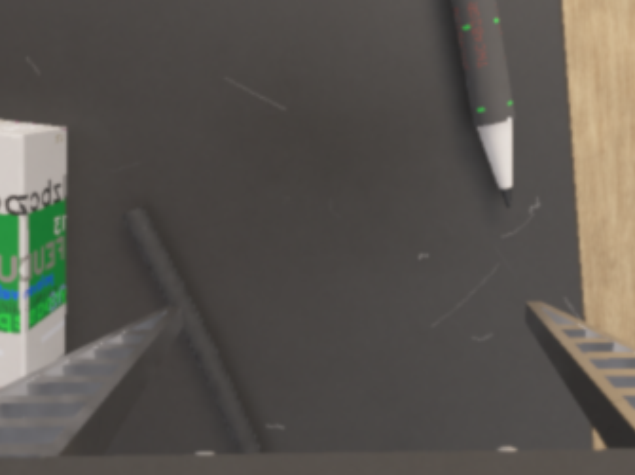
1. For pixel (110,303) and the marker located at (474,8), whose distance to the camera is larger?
Pixel (110,303) is further.
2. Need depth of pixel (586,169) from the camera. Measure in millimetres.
815 mm or so.
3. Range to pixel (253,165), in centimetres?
It's roughly 17.7 cm from the lens.
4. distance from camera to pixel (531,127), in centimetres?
Looks like 17.0 cm.
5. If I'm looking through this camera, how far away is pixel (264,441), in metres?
I'd estimate 0.201 m.
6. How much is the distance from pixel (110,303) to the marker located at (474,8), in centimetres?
That's roughly 14.2 cm.
